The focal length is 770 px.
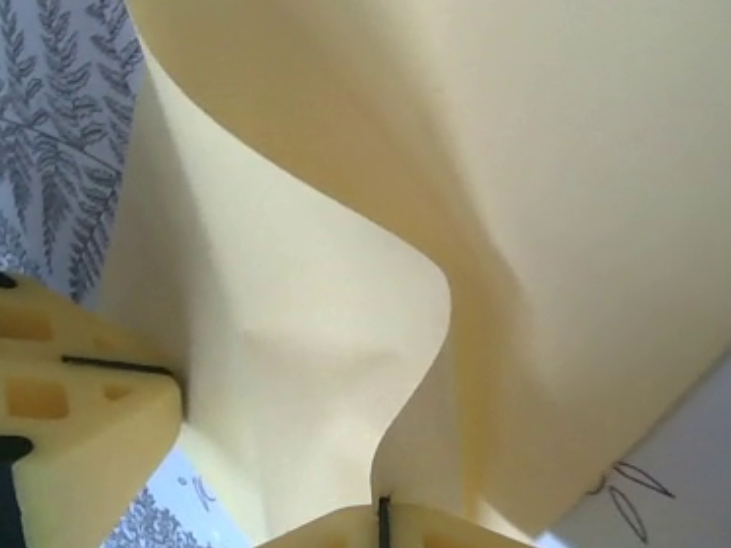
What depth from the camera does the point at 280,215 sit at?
11.0cm

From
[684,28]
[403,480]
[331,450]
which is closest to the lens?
[684,28]

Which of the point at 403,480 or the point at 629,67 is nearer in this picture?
the point at 629,67

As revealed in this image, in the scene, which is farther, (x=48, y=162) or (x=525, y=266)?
(x=48, y=162)

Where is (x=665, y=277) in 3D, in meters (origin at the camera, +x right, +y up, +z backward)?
(0.030, 0.000, -0.078)

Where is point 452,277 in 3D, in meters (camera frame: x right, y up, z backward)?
(0.011, 0.000, -0.095)

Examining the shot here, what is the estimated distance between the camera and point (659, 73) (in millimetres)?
72

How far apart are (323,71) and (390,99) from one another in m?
0.012

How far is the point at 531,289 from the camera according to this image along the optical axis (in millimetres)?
89

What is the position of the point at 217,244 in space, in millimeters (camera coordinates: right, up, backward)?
(-24, 5, -125)

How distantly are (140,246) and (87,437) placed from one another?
0.039 m

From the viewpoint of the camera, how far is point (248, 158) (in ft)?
0.363

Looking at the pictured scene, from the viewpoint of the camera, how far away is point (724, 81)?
0.068 meters

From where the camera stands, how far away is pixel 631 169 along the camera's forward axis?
0.251 ft

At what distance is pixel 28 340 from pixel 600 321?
0.330ft

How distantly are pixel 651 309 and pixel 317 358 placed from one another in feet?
0.165

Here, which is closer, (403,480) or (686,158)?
(686,158)

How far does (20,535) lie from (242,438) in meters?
0.038

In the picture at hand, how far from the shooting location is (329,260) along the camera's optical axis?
105mm

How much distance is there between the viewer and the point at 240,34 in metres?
0.107

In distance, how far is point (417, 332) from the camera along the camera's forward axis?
98 mm

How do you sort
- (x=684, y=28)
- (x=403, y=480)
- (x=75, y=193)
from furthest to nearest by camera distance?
(x=75, y=193) > (x=403, y=480) > (x=684, y=28)
